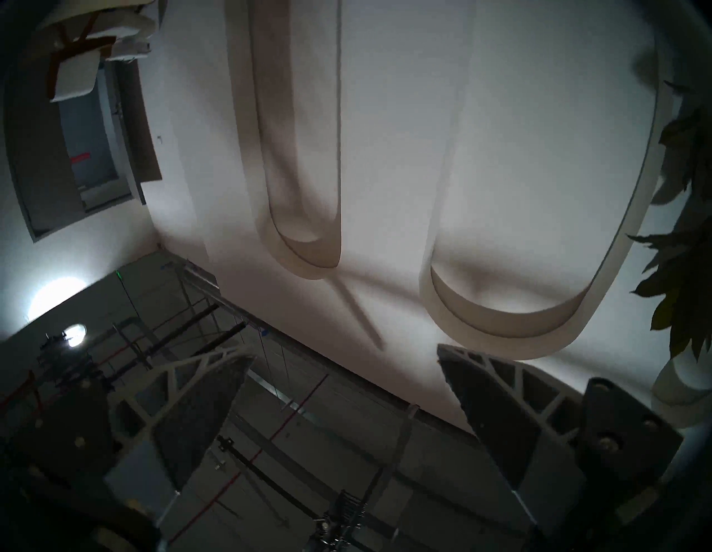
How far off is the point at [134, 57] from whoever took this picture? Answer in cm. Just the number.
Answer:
157.7
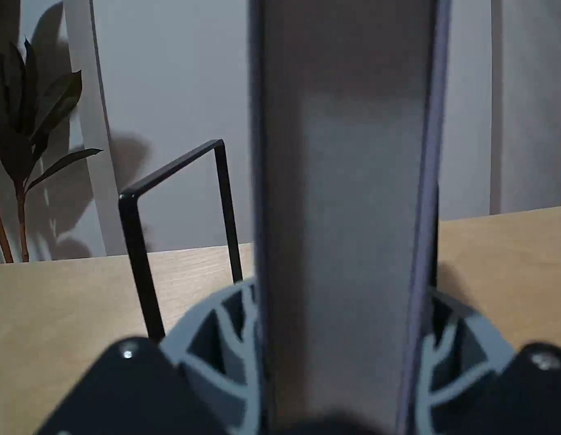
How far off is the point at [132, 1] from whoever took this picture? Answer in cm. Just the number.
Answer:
124.3
